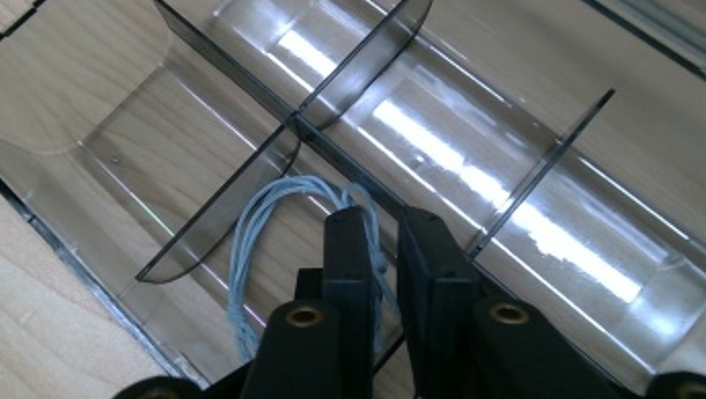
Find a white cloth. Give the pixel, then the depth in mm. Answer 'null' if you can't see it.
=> null
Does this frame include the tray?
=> Yes.
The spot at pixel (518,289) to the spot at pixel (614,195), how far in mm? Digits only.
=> 42
